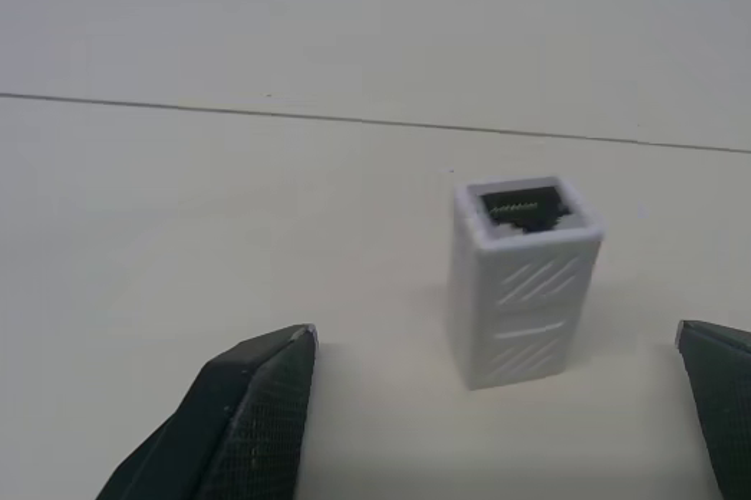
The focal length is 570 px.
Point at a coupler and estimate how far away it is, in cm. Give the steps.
Position in the image: (521, 280)
Edge pixels: (450, 283), (589, 283)
Size in the image = 589 − 450 = 139 px
Physical size ≈ 2.2 cm
Distance = focal length × physical size / size in the image = 570 × 2.2 / 139 = 9.0 cm
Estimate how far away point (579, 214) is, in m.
0.08
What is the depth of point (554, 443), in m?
0.10
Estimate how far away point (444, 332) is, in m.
0.11
